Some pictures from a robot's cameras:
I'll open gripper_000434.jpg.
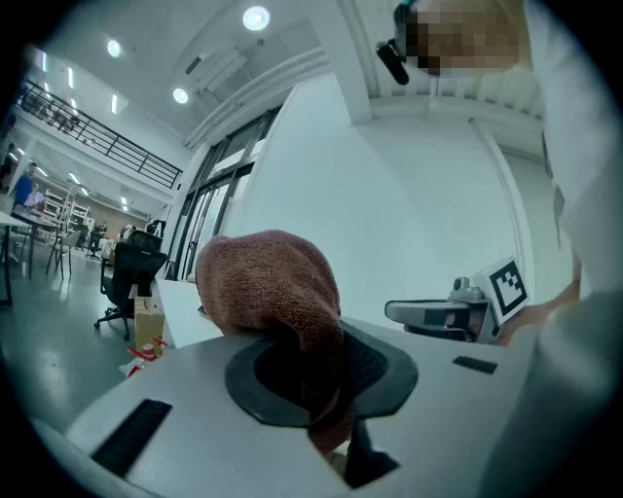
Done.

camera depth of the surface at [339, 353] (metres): 0.083
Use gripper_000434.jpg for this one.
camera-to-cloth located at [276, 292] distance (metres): 0.076
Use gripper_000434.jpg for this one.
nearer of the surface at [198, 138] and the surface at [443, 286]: surface at [443, 286]
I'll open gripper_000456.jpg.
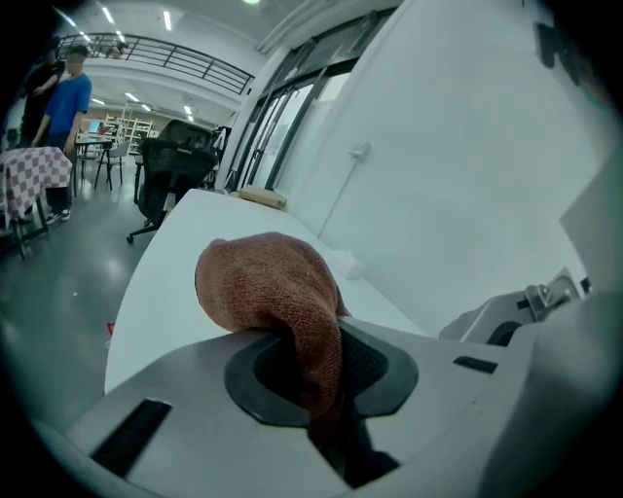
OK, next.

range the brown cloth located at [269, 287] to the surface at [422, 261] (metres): 0.485
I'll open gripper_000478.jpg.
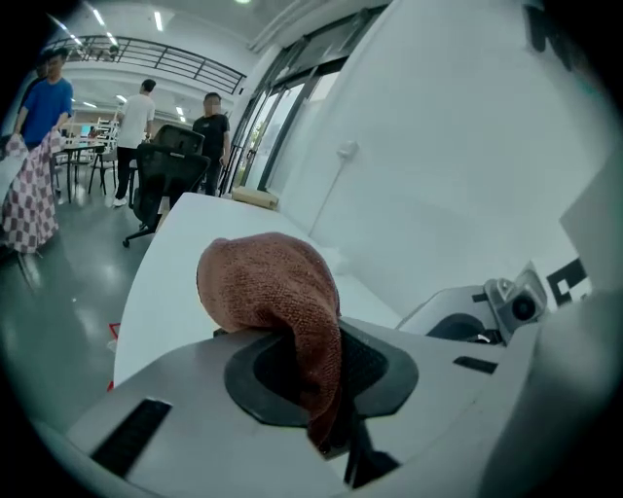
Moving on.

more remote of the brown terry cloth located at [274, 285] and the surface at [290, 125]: surface at [290, 125]
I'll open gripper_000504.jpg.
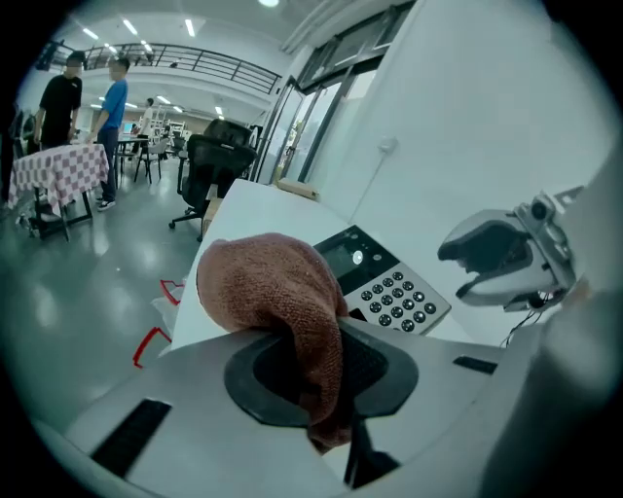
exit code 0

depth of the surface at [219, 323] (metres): 0.090
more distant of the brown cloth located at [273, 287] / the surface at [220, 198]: surface at [220, 198]
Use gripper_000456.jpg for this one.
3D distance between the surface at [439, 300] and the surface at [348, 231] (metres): 0.414
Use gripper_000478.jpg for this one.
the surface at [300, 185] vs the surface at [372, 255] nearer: surface at [372, 255]
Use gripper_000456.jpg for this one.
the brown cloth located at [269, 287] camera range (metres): 0.087
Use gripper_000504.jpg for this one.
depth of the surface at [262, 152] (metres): 2.674
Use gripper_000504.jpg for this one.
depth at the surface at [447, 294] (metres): 0.378
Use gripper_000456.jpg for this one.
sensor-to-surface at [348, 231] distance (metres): 0.605
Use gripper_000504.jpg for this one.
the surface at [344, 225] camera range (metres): 0.709
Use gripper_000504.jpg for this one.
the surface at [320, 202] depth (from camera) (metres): 1.005
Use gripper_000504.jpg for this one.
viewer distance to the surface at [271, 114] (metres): 2.354
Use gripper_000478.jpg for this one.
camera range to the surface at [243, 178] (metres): 1.957
